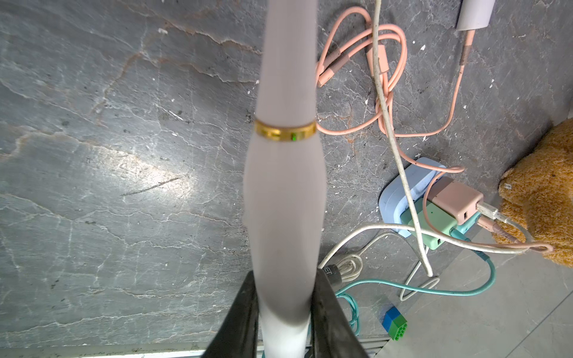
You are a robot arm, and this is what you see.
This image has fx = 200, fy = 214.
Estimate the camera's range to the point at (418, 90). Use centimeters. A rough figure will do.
about 23cm
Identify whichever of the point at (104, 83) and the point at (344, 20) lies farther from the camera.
the point at (344, 20)
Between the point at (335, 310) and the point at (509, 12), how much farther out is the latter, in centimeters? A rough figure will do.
about 17cm
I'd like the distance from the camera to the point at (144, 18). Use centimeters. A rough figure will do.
about 11cm
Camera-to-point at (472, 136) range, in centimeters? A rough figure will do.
about 32cm
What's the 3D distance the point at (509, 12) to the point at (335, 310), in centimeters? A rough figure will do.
about 37cm
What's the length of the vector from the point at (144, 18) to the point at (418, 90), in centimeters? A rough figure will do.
about 26cm
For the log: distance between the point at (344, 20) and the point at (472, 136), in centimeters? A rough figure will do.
about 31cm
